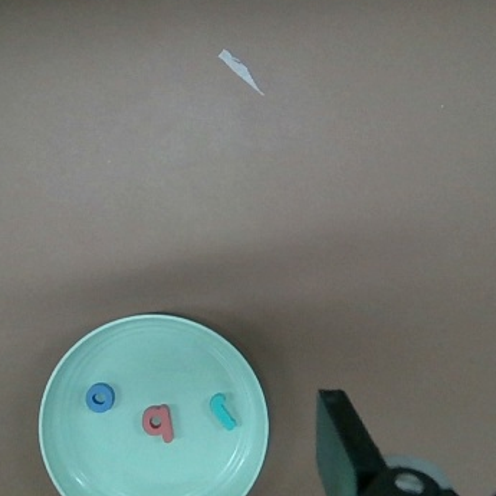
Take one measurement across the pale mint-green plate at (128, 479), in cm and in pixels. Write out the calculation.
Real size ≈ 19.8 cm
Opposite edges: (39, 422), (268, 422)
Size in the image = 268 − 39 = 229 px
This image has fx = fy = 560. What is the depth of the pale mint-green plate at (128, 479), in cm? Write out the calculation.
Depth = focal length × real size ÷ size in the image = 560 × 19.8 ÷ 229 = 48.4 cm
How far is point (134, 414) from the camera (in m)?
0.500
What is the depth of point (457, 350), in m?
0.499
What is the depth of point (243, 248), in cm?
50.2
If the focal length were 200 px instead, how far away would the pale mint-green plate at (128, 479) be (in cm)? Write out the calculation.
Depth = focal length × real size ÷ size in the image = 200 × 19.8 ÷ 229 = 17.3 cm
